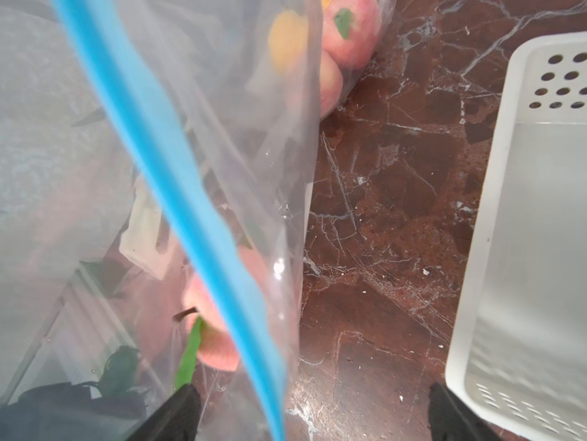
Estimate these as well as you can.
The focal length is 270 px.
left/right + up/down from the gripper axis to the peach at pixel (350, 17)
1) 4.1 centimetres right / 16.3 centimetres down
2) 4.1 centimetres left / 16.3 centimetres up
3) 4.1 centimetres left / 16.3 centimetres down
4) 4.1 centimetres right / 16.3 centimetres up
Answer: 4
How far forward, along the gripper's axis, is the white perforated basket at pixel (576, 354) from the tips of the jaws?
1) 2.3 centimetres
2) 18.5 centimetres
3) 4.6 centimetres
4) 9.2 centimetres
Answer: 4
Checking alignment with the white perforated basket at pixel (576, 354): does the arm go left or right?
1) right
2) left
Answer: 1
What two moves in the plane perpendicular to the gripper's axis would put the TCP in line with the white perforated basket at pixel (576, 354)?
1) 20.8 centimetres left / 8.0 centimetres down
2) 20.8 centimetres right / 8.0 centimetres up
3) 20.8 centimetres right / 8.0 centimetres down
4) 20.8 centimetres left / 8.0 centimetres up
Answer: 3
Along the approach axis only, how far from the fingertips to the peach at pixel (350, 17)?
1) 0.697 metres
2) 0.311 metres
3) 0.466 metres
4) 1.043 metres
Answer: 2
